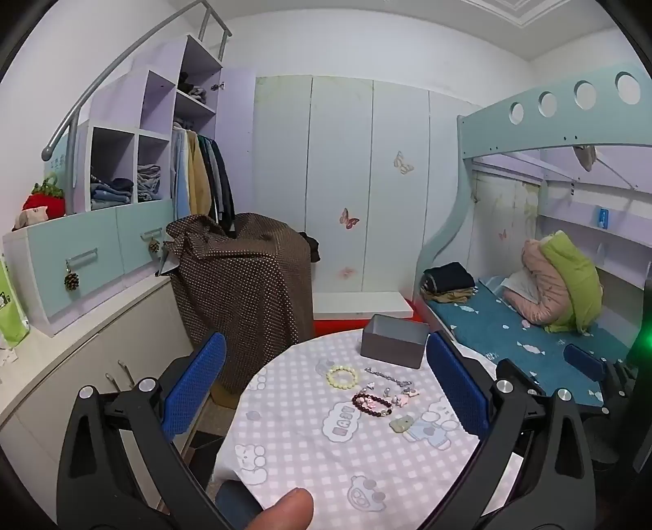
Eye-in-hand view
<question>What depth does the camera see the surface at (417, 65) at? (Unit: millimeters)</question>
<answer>1264mm</answer>
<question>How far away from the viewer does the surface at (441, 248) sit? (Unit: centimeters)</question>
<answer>159.8cm</answer>
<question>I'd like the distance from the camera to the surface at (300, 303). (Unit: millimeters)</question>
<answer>1110mm</answer>
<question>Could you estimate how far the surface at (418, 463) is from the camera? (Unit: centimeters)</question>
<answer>26.3cm</answer>
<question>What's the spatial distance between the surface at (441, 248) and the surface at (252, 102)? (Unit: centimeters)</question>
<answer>158.3cm</answer>
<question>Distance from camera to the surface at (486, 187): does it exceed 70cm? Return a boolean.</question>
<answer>True</answer>
